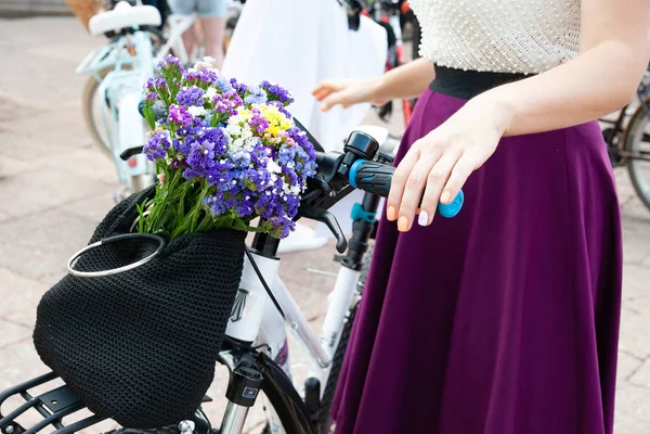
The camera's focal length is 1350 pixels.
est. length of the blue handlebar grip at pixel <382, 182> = 0.14 meters
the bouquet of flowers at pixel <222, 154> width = 0.25 meters
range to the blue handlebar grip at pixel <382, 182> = 1.62 meters
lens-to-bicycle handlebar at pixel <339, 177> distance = 1.73 meters
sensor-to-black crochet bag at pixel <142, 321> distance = 1.59 meters
